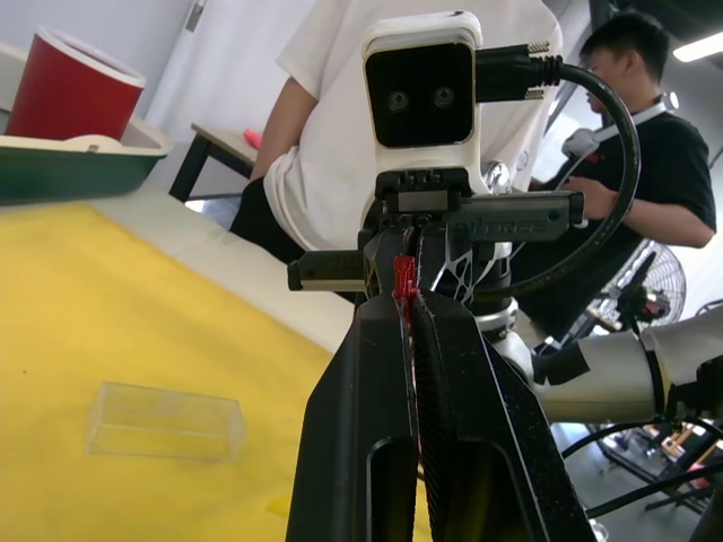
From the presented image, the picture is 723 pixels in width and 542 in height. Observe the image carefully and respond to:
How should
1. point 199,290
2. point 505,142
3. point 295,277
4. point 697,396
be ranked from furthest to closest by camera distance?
point 505,142, point 199,290, point 697,396, point 295,277

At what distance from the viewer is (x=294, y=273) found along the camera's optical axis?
0.673 feet

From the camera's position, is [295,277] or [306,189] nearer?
[295,277]

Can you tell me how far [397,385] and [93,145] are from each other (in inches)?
21.85

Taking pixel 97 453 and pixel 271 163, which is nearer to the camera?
pixel 97 453

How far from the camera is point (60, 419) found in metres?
0.265

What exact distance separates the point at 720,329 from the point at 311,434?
0.363m

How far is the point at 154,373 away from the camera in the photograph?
1.110 feet

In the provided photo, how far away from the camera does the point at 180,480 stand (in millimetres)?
268

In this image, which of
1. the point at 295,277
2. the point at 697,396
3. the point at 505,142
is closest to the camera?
the point at 295,277

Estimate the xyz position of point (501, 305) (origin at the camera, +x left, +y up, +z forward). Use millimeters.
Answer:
(-101, -27, 320)

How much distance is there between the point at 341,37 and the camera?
0.781 metres

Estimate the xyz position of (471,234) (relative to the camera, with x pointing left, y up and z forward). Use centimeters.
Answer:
(-4.6, 1.4, 18.4)

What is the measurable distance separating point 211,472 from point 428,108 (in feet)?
0.831

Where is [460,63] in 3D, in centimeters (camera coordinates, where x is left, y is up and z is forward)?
(-3.6, 7.4, 16.2)

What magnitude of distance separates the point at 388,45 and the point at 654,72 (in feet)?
3.828

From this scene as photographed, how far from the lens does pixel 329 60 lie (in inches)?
31.12

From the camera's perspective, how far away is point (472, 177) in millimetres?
188

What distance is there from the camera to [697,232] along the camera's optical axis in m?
0.947

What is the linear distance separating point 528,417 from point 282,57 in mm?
866

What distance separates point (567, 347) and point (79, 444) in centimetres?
35.3

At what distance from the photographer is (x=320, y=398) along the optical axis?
6.4 cm

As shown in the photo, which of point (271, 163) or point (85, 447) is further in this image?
point (271, 163)
